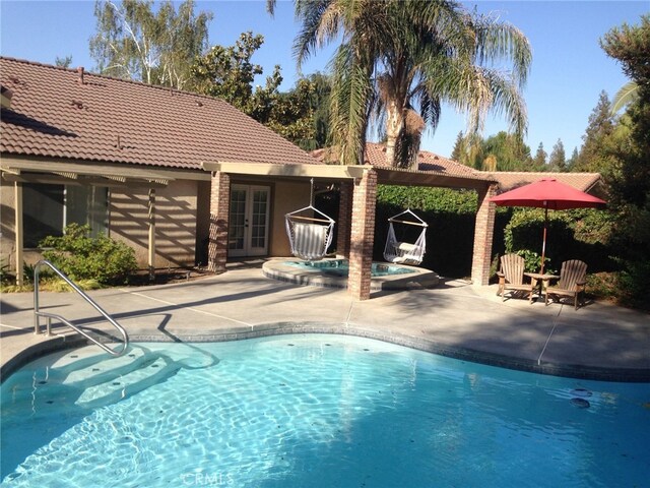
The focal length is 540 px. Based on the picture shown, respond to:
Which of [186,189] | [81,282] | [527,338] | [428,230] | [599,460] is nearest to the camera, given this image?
[599,460]

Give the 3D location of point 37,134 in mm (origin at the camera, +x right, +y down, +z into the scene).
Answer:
(-6896, -2615, 13031)

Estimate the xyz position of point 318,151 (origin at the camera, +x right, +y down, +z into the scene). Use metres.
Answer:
(-0.38, -5.30, 31.38)

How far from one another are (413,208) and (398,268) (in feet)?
12.1

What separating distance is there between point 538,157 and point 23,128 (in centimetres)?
7647

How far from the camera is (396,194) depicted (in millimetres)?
19344

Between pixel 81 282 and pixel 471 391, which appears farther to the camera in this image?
pixel 81 282

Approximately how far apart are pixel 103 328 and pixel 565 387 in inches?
275

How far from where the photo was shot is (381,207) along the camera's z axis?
19406 millimetres

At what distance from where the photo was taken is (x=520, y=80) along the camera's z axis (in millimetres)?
17797

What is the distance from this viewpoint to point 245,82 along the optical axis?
2586cm

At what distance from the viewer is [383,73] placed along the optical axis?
18.8 meters

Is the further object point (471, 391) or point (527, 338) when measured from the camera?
point (527, 338)

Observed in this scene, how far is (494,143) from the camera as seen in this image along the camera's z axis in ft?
195

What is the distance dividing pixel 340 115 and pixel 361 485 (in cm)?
1383

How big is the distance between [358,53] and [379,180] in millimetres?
6338

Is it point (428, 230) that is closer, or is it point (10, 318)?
point (10, 318)

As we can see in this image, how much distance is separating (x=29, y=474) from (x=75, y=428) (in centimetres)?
96

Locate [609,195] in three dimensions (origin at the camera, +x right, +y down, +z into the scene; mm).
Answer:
(7245, -1227, 13836)

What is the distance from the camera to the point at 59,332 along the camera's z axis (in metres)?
8.01

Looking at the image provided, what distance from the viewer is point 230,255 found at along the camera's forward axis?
17.7m

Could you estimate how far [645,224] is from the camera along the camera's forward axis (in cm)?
1156

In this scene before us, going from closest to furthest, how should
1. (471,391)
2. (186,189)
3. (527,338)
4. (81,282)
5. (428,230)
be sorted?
(471,391) < (527,338) < (81,282) < (186,189) < (428,230)
